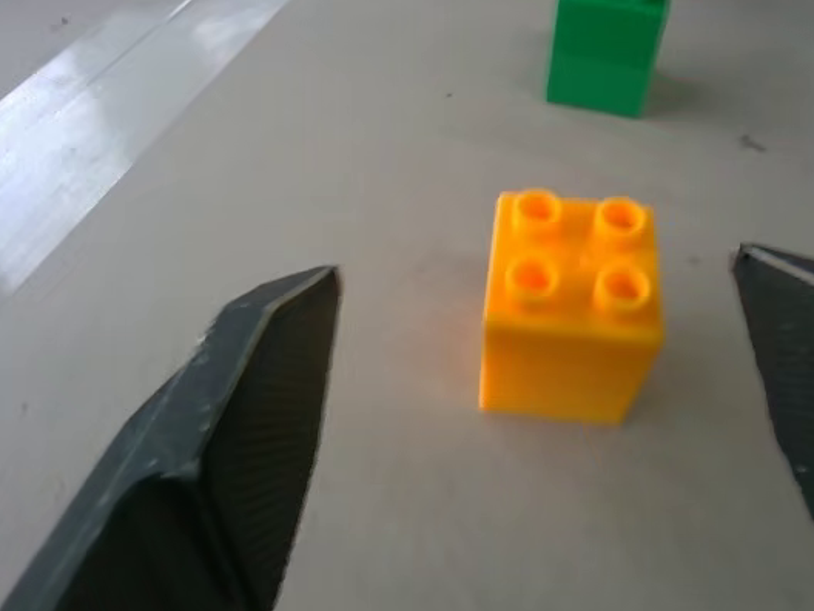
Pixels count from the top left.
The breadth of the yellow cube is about three centimetres.
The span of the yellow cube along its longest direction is five centimetres.
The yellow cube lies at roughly eleven centimetres from the camera.
